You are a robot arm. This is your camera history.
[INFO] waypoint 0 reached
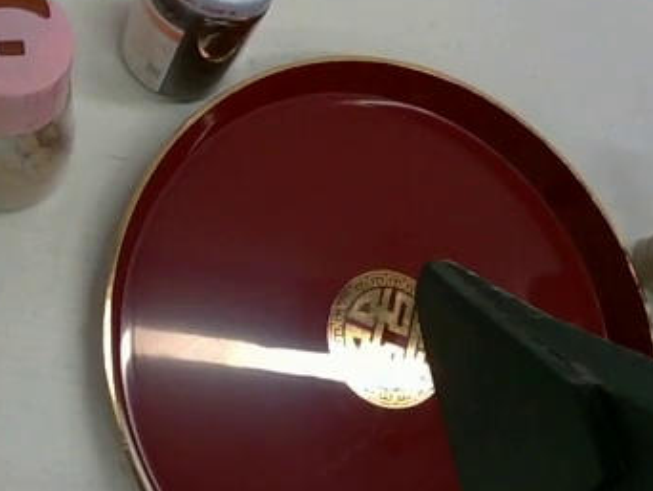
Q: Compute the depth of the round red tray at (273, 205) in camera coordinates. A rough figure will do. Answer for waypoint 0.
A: about 39 centimeters
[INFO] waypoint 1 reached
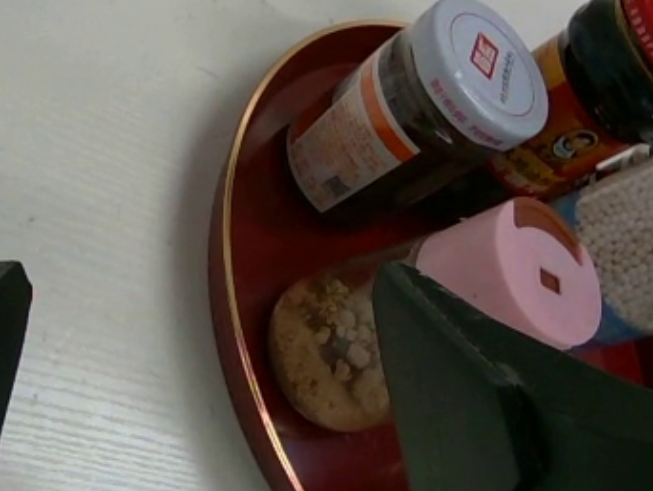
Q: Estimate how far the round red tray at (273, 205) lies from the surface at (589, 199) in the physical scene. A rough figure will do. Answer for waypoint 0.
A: about 19 centimeters
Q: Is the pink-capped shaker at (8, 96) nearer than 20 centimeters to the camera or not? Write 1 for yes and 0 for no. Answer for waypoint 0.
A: 0
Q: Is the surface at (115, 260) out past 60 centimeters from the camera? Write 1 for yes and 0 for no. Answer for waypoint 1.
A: 0
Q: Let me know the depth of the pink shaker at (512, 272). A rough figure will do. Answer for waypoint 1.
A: about 22 centimeters
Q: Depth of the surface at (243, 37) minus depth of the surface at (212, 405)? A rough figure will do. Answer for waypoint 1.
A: about 8 centimeters
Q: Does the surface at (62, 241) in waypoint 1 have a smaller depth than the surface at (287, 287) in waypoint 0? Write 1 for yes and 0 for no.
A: 1
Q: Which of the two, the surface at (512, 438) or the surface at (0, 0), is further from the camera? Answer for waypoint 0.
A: the surface at (0, 0)
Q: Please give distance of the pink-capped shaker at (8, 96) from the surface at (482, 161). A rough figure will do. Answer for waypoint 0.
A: about 29 centimeters
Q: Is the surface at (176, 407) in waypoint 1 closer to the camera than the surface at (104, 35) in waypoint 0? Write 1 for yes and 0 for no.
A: 1
